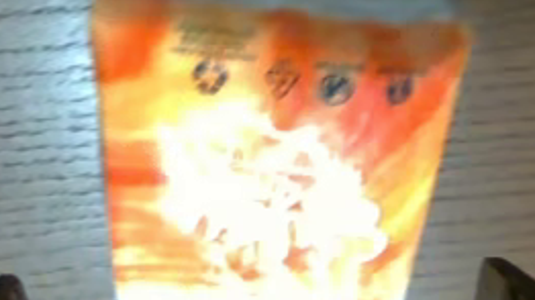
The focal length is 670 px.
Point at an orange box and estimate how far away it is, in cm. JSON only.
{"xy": [280, 62], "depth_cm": 8.5}
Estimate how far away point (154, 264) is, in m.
0.101
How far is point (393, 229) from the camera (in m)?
0.097
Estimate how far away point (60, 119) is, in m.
0.126
